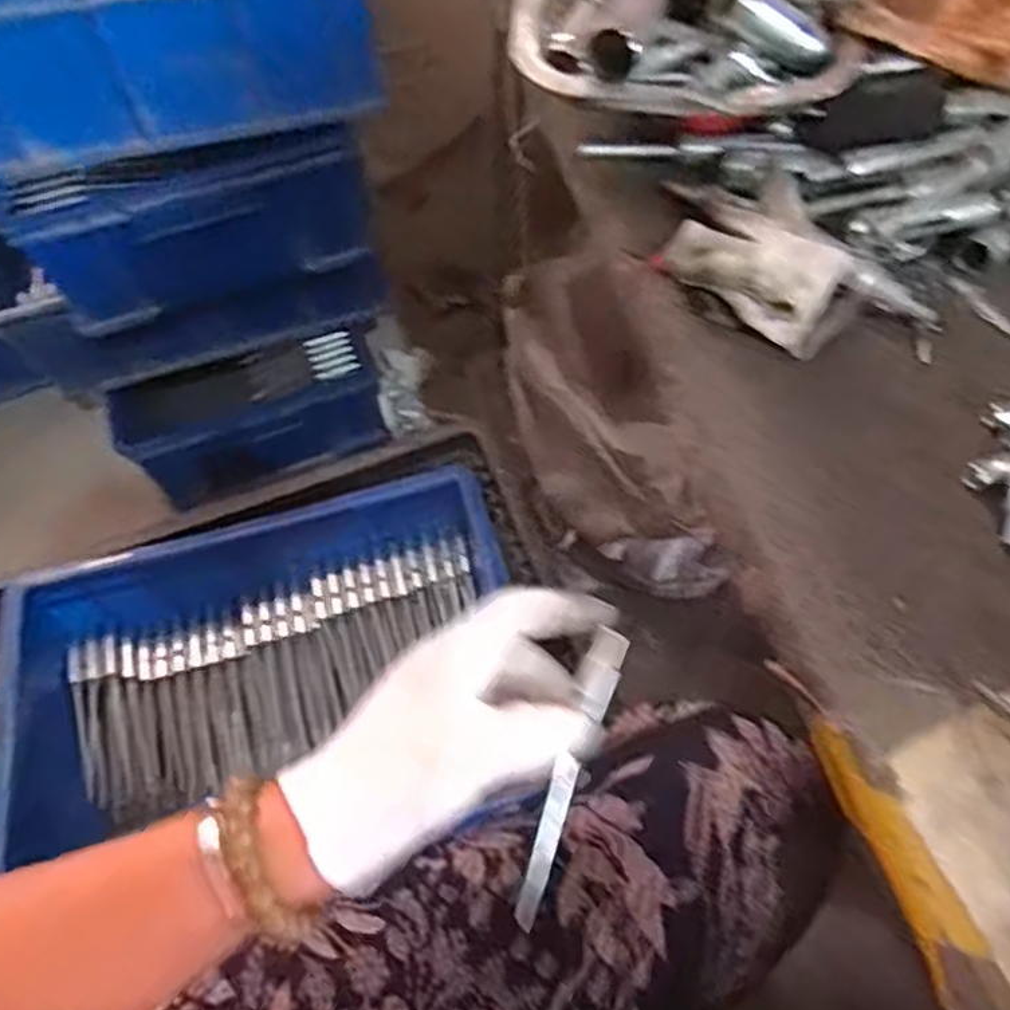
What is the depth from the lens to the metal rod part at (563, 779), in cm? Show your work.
Edges: (614, 630), (517, 921)
Actual size across the view ≈ 13.6 cm
Size in the image = √((614 - 517)² + (921 - 630)²) = 307 px
Focal length ≈ 800 px
Distance from the camera = focal length × actual size / size in the image = 800 × 13.6 / 307 = 35.4 cm
